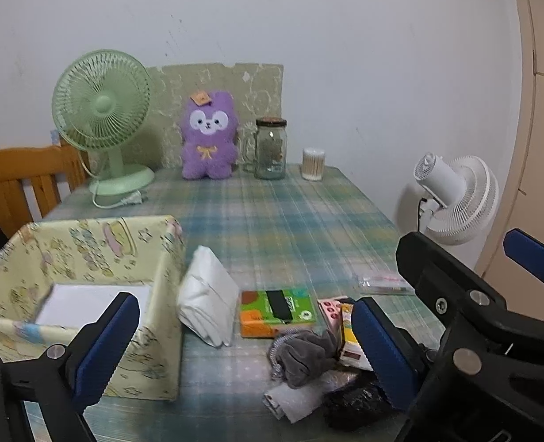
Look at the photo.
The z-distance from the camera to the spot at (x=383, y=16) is 0.58 meters.
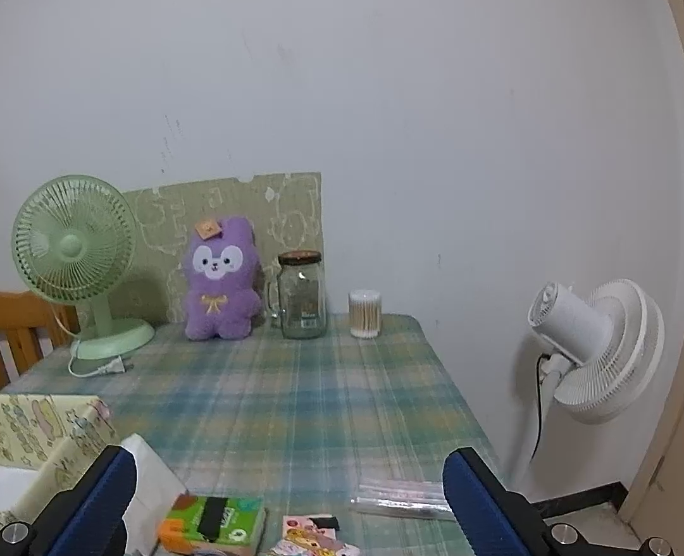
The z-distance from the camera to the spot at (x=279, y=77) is 0.66 meters.
